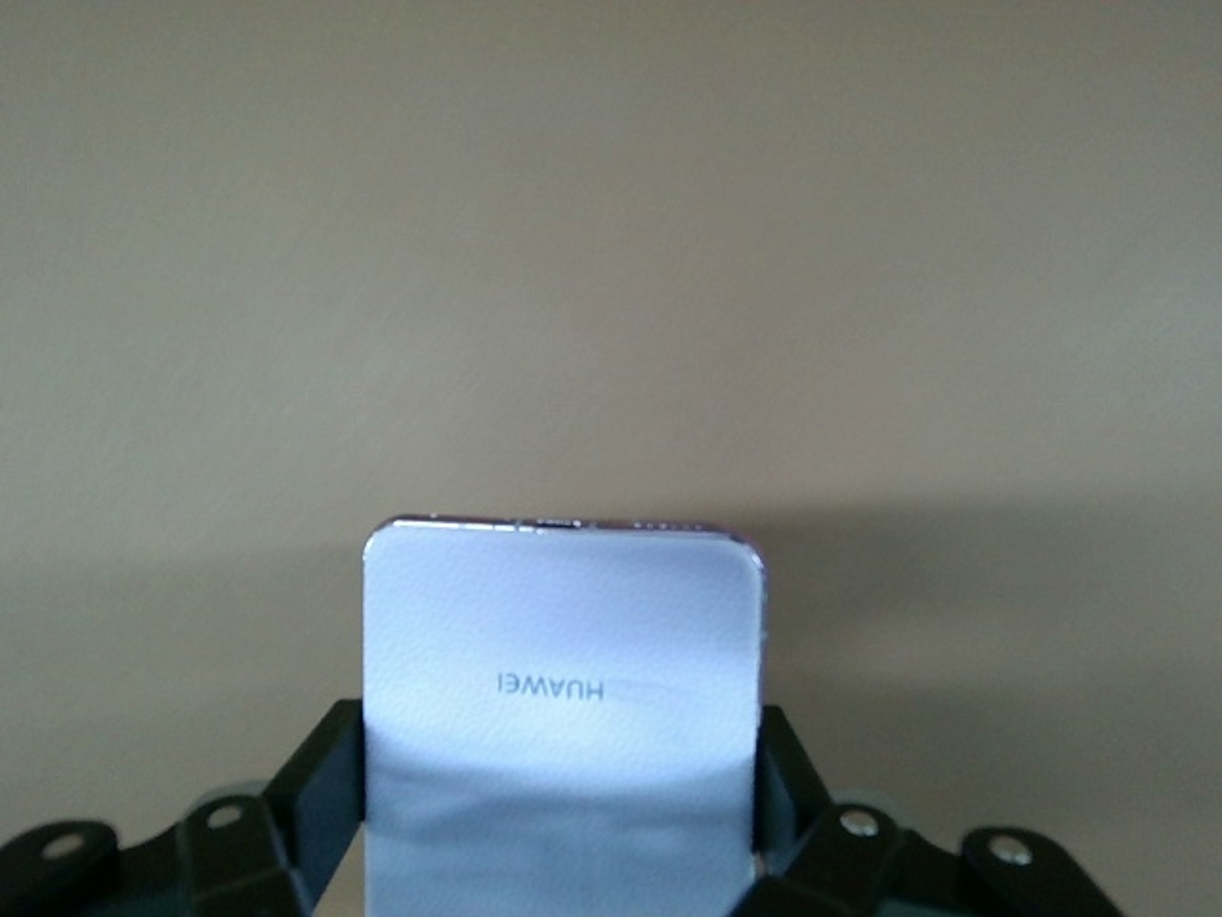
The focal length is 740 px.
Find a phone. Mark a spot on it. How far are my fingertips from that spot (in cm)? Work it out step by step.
Where the fingertips would meet: at (567, 730), depth ≈ 16.4 cm
Phone: at (562, 667), depth ≈ 13.5 cm
Forward = object depth − fingertip depth = 13.5 − 16.4 = -2.9 cm
Right of the fingertips ≈ 0.1 cm
Down from the fingertips ≈ -2.2 cm
Straight-line distance = √(forward² + right² + down²) = √((-2.9)² + 0.1² + (-2.2)²) = 3.6 cm
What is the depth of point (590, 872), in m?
0.136
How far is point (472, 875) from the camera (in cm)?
13.8
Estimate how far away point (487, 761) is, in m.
0.137
